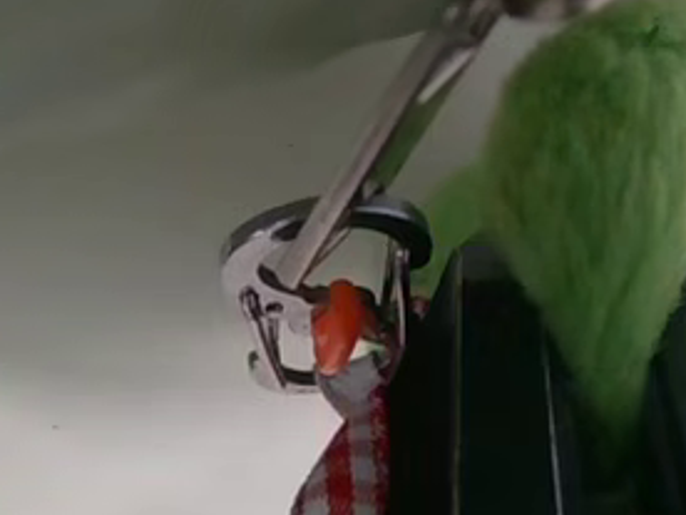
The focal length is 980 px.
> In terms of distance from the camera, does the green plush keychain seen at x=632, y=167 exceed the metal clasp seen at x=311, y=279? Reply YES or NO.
NO
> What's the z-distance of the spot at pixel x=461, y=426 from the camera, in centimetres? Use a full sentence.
Looking through the camera, the spot at pixel x=461, y=426 is about 6.3 centimetres away.
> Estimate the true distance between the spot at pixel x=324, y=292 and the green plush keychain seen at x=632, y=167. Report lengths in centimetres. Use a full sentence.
In the real scene, the spot at pixel x=324, y=292 and the green plush keychain seen at x=632, y=167 are separated by 3.6 centimetres, point to point.
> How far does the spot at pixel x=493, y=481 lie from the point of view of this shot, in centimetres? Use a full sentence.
The distance between the lens and the spot at pixel x=493, y=481 is 6.1 centimetres.
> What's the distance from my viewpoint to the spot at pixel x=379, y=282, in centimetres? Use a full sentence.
The range from the camera to the spot at pixel x=379, y=282 is 9.2 centimetres.
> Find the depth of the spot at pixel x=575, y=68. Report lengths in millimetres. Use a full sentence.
The spot at pixel x=575, y=68 appears at a camera distance of 67 millimetres.
